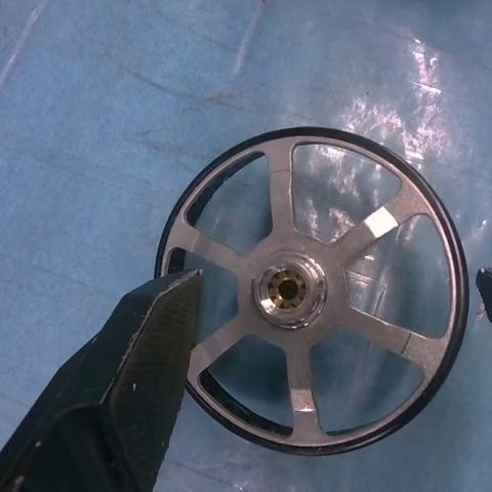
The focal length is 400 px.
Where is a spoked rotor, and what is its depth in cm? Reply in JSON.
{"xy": [311, 297], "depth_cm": 10.0}
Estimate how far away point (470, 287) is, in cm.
13.0
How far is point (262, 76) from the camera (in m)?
0.137
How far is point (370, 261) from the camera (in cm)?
13.0
